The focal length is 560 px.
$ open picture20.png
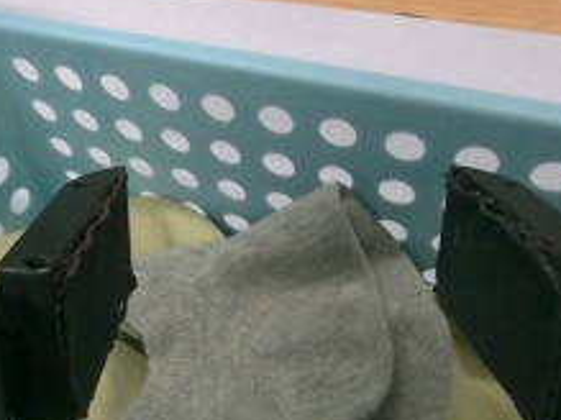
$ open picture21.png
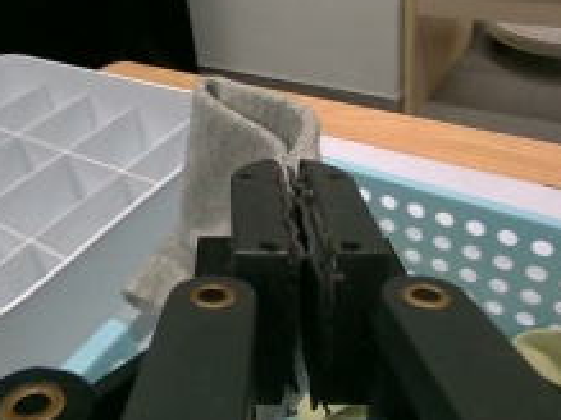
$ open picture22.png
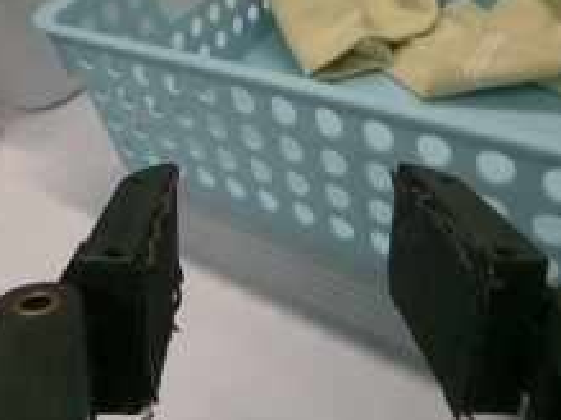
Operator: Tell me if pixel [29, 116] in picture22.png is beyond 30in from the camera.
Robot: no
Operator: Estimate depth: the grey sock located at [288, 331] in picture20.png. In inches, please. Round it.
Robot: About 5in from the camera.
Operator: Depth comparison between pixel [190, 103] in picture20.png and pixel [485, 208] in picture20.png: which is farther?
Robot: Pixel [190, 103] in picture20.png, I'd say.
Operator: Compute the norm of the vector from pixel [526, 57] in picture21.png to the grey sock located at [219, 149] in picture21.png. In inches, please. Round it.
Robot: Just about 78in.
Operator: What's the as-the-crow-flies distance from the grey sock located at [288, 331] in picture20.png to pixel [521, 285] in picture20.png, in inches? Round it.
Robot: Looks like 3in.
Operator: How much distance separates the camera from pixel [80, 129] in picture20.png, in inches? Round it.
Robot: About 6in.
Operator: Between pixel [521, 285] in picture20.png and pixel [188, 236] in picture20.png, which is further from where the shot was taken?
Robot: I'd go with pixel [188, 236] in picture20.png.
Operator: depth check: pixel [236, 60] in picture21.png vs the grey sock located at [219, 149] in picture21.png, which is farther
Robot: That would be pixel [236, 60] in picture21.png.
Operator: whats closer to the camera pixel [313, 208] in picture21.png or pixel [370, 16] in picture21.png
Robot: Pixel [313, 208] in picture21.png is closer to the camera.
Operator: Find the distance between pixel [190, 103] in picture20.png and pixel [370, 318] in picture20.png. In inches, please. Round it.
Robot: Estimated: 3in.
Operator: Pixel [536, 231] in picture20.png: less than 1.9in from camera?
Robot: no
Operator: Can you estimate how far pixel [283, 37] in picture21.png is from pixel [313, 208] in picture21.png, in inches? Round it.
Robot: The distance is about 65in.
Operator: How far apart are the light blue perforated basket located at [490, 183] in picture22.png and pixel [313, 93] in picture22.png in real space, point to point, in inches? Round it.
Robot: It comes to 2in.
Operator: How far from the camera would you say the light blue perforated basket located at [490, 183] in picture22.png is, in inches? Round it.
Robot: 6in or so.
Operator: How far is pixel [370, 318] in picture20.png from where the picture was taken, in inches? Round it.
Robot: Maybe 5in.
